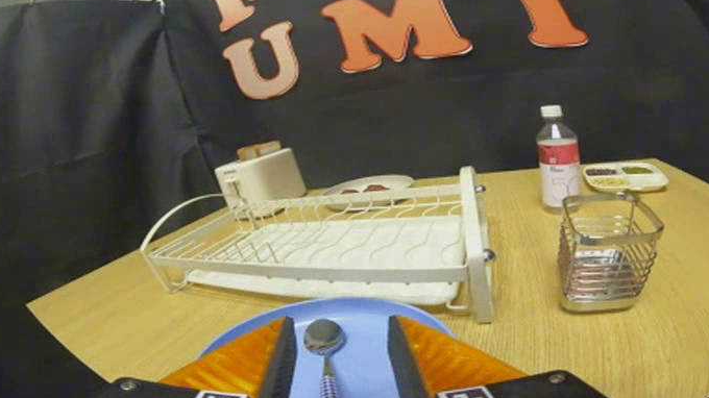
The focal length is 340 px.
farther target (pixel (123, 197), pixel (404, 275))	Pixel (123, 197).
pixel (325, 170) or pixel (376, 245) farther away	Pixel (325, 170).
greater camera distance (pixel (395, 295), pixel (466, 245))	Pixel (395, 295).
